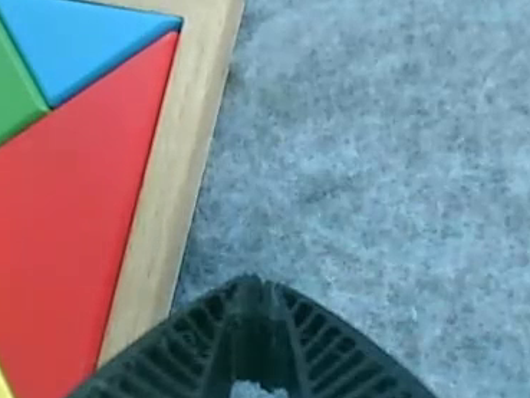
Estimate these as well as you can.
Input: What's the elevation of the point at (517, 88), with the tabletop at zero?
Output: Its height is 0.0 in.
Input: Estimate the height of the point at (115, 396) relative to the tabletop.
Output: It's 1.8 in up.
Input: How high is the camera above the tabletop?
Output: The camera is at 5.4 in.
